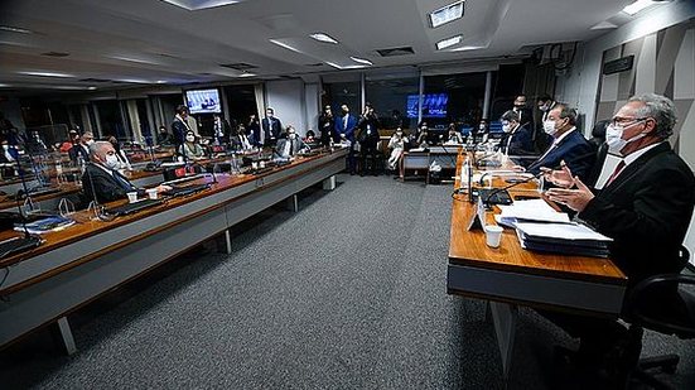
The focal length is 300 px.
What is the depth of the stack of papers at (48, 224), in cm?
190.1
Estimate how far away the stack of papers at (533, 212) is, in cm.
156.1
